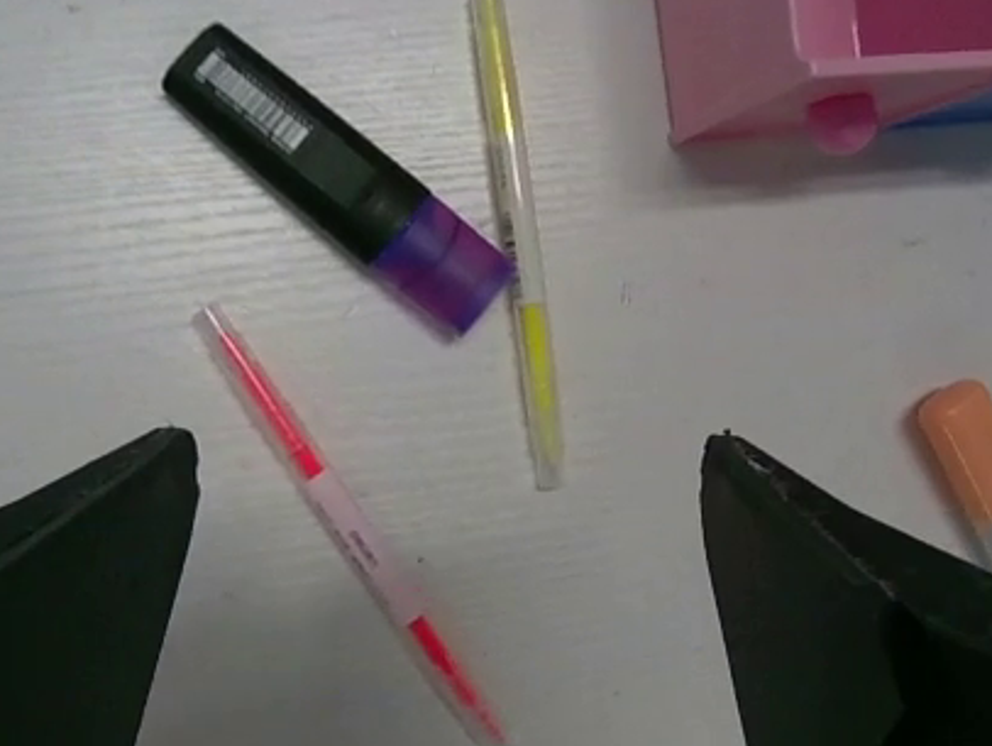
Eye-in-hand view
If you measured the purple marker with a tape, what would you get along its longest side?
10.3cm
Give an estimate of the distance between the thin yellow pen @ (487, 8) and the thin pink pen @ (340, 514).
14.9cm
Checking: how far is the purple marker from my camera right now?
25.1cm
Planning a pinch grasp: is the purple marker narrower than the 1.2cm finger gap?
No
